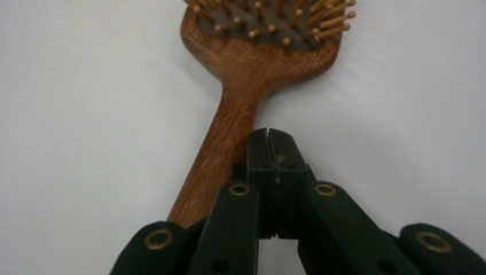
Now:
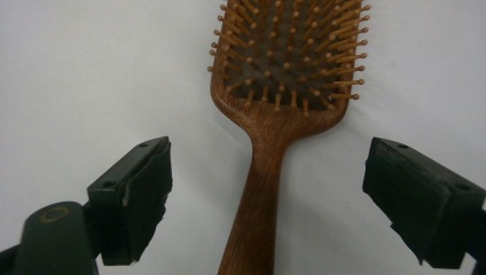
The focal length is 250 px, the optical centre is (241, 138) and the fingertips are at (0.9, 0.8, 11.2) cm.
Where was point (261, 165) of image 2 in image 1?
[231, 104]
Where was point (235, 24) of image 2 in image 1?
out of view
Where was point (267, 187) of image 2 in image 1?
[236, 129]
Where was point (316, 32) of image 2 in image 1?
out of view
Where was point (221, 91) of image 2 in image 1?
[192, 28]
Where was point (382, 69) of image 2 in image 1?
[376, 35]
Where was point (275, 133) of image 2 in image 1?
[251, 71]
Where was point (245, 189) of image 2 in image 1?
[209, 131]
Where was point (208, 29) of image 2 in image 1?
out of view
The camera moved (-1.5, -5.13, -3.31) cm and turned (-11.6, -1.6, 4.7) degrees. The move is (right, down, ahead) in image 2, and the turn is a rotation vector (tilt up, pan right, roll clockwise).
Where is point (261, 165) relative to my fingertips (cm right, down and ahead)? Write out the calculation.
Same point in image 1: (231, 104)
Lens distortion: small
With the camera's turn undone = (231, 104) rotated by (11.6, 1.6, -4.7) degrees = (233, 51)
Shift in y = 51 − 165 = -114 px
Pixels from centre = 51 − 138 = -87 px
Depth = (focal length × move down − pixels from centre × move ahead) ÷ shift = (250 × (-5.13) − (-87) × (-3.31)) ÷ (-114) = (-1282.5 − 287.97) ÷ (-114) = -1570.47 ÷ (-114) = 13.8 cm
Right of the camera = (x − centre x) × depth ÷ focal length = (261 − 241) × 13.8 ÷ 250 = 1.1 cm
Down from the camera = (y − centre y) × depth ÷ focal length = (165 − 138) × 13.8 ÷ 250 = 1.5 cm
Offset = (right, down, depth) − fingertips = (1.1, 1.5, 13.8) − (0.9, 0.8, 11.2) = (0.2, 0.7, 2.6) cm
Between the fingers? no
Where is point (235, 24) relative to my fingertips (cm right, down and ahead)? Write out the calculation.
Same point in image 1: out of view, so can't triangulate
Depth by eye ≈ 14.6 cm
Right of the camera = (x − centre x) × depth ÷ focal length = (235 − 241) × 14.6 ÷ 250 = -0.4 cm
Down from the camera = (y − centre y) × depth ÷ focal length = (24 − 138) × 14.6 ÷ 250 = -6.7 cm
Offset = (right, down, depth) − fingertips = (-0.4, -6.7, 14.6) − (0.9, 0.8, 11.2) = (-1.3, -7.5, 3.4) cm
Between the fingers? no
